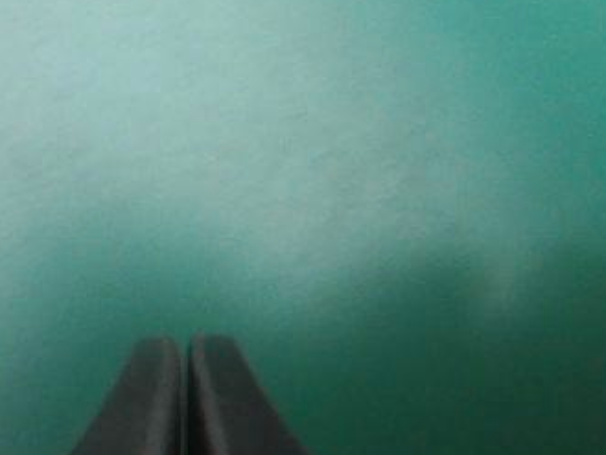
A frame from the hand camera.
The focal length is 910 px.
Depth to point (37, 347), please.
Answer:
I'd estimate 32 centimeters.
Point (69, 273) vs point (387, 124): is the first one nearer the camera?
Answer:
yes
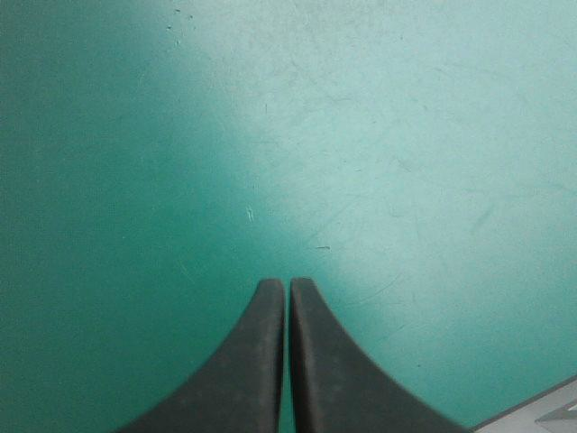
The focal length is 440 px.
Depth to point (194, 362), please.
Answer:
I'd estimate 27 centimeters.
Point (430, 208) vs point (322, 317): is the first one nearer the camera?
Answer:
no
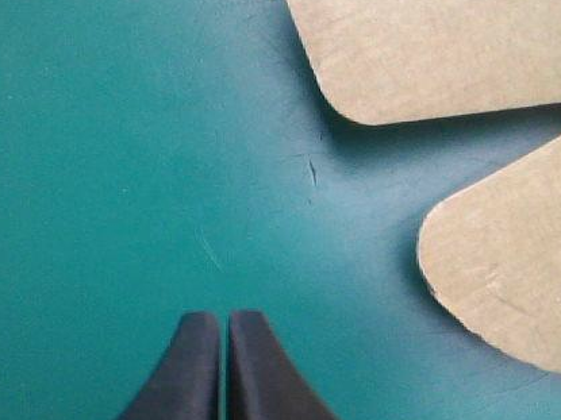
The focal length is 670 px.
Depth to point (339, 285), please.
Answer:
I'd estimate 27 centimeters.
